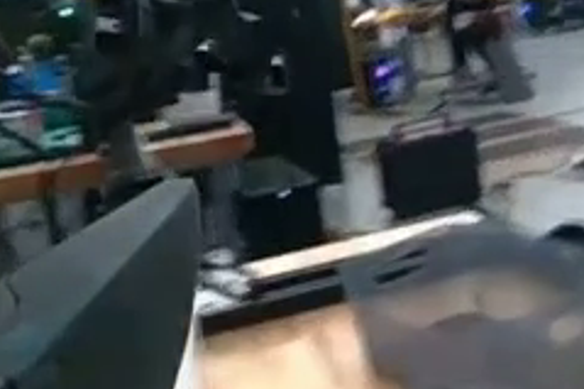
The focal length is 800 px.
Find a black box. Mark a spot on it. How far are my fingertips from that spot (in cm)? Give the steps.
Where the fingertips would meet: pixel (403, 219), depth ≈ 10.9 cm
Black box: pixel (431, 150), depth ≈ 367.1 cm
Forward = object depth − fingertip depth = 367.1 − 10.9 = 356.2 cm
Right of the fingertips ≈ 47.6 cm
Down from the fingertips ≈ 28.6 cm
Straight-line distance = √(forward² + right² + down²) = √(356.2² + 47.6² + 28.6²) = 360.5 cm
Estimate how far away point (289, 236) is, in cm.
243.8
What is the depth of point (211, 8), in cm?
61.4
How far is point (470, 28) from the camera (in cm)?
539.0
